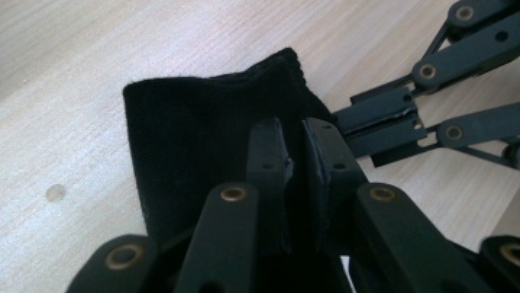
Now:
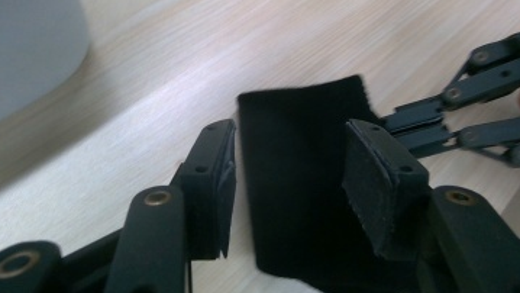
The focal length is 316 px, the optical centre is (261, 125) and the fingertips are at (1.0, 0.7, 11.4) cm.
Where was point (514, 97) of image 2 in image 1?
out of view
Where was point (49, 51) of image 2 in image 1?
out of view
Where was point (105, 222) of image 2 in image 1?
out of view
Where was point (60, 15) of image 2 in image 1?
out of view
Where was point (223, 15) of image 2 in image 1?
out of view
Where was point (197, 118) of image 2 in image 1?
[78, 125]
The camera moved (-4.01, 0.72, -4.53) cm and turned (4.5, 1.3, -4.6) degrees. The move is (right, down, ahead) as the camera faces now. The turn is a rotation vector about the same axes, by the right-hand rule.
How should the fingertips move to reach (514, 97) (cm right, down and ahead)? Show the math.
Same point in image 1: out of view, so can't triangulate
Depth by eye ≈ 23.8 cm
Right of the camera ≈ 19.4 cm
Down from the camera ≈ -2.1 cm
From the fingertips = (right, down, depth) - fingertips = (19.4, -2.1, 23.8) - (1.0, 0.7, 11.4) = (18.4, -2.8, 12.4) cm
Between the fingers? no
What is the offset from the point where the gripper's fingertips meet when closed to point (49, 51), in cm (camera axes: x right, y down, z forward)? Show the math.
Same point in image 1: out of view, so can't triangulate
Depth by eye ≈ 11.4 cm
Right of the camera = (x - centre x) * depth / focal length = (49 - 261) * 11.4 / 316 = -7.6 cm
Down from the camera = (y - centre y) * depth / focal length = (51 - 125) * 11.4 / 316 = -2.7 cm
From the fingertips = (right, down, depth) - fingertips = (-7.6, -2.7, 11.4) - (1.0, 0.7, 11.4) = (-8.6, -3.4, 0.0) cm
Between the fingers? no
